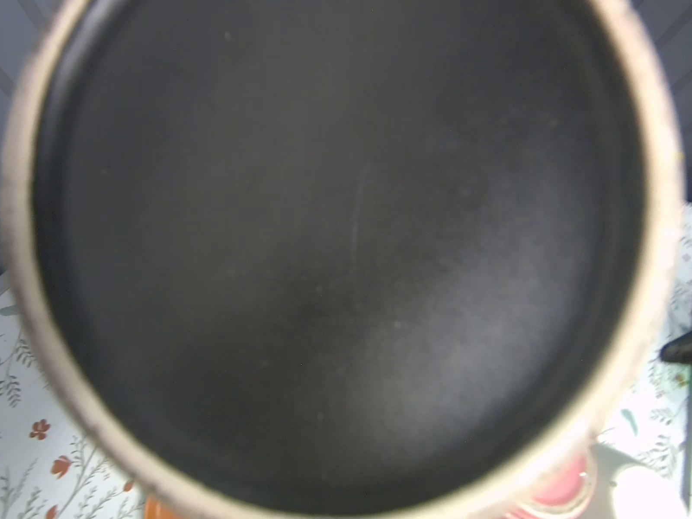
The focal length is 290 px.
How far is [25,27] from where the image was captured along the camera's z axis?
0.24 m

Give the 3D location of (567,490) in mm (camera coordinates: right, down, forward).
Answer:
(141, 139, 200)

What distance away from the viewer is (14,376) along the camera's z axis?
0.26 m

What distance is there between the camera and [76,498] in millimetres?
238

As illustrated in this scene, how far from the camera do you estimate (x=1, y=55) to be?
23.6 centimetres

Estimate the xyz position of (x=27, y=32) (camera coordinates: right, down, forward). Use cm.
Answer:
(-29.2, -19.4, 24.3)

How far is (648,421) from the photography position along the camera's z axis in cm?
35.3

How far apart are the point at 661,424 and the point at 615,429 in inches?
2.26

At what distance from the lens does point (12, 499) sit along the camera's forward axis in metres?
0.23

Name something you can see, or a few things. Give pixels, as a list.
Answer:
- pale foot ring (334,247)

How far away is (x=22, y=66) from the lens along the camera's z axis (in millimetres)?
251

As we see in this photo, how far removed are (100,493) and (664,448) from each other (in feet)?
1.87

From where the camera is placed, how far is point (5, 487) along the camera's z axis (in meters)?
0.23
